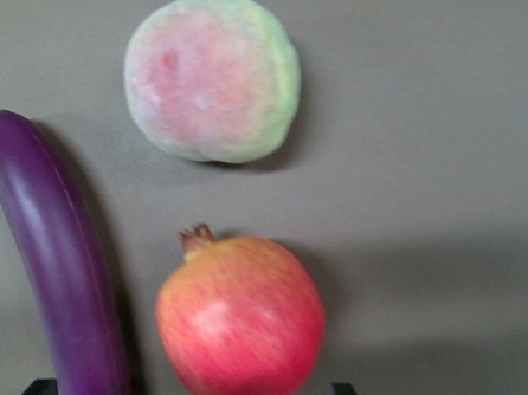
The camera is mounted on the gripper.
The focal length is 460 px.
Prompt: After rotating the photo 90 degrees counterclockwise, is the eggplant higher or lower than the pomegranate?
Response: Lower

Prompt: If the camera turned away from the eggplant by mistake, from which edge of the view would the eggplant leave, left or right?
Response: Left

